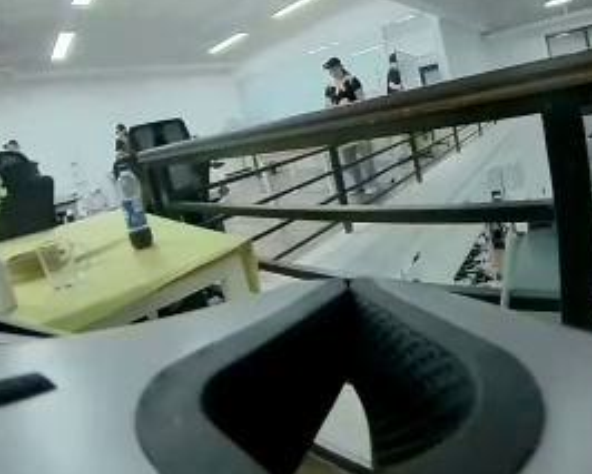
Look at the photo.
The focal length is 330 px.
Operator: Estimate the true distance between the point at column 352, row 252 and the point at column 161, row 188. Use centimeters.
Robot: Straight line: 133.9 centimeters.
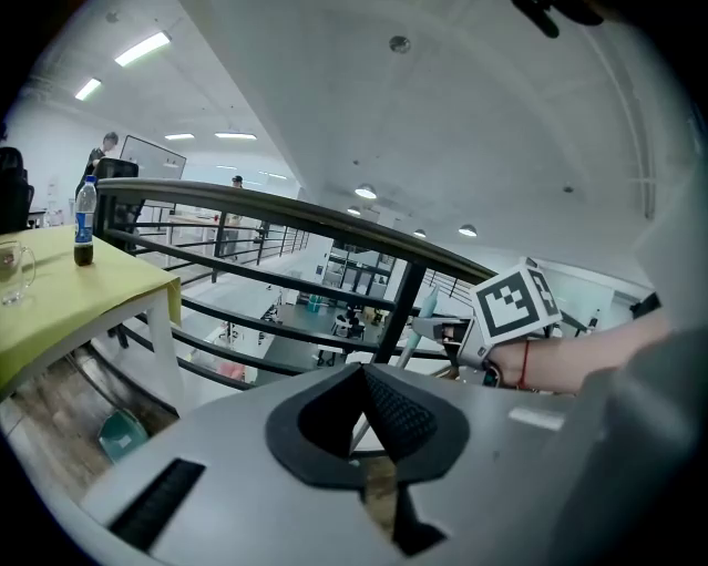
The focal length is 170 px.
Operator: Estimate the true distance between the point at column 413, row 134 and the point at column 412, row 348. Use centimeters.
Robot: Straight line: 369.1 centimeters.
